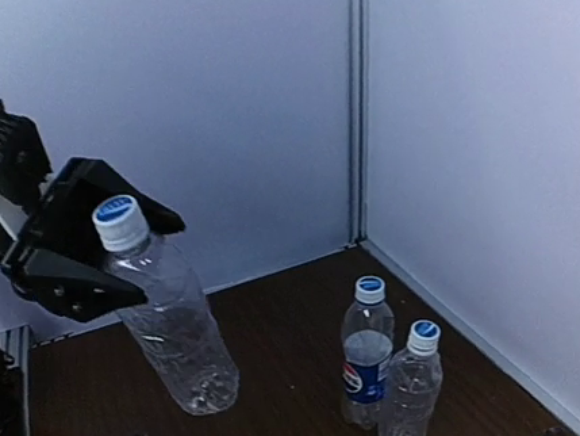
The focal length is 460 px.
Depth estimate for the spot at (118, 295), please.
Answer: ~26.5 centimetres
What's the camera's distance to the spot at (76, 220)?
Answer: ~29.4 centimetres
Straight-line distance, the spot at (345, 260) to the spot at (450, 104)?
Answer: ~39.3 centimetres
how far is it the spot at (244, 286) to the spot at (76, 220)
Answer: ~59.2 centimetres
delta depth the spot at (244, 286) vs the spot at (169, 123)?
Answer: ~12.3 centimetres
Is the spot at (345, 260) at a shallower depth than the spot at (450, 104)?
Answer: no
